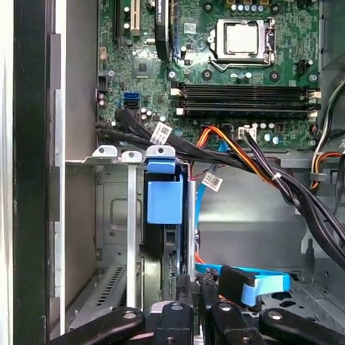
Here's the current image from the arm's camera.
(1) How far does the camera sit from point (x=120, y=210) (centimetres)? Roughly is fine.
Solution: About 33 cm from the camera.
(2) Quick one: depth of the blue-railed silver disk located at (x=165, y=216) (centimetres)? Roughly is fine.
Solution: 17 cm.
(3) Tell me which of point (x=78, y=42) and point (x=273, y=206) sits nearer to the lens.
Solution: Point (x=78, y=42), by the look of it.
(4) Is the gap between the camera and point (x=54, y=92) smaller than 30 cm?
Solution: Yes
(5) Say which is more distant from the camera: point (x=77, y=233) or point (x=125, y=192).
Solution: Point (x=125, y=192) is more distant.
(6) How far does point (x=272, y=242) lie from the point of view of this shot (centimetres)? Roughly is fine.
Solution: About 33 cm from the camera.
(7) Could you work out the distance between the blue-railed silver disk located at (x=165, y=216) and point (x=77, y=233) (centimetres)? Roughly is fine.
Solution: About 11 cm.
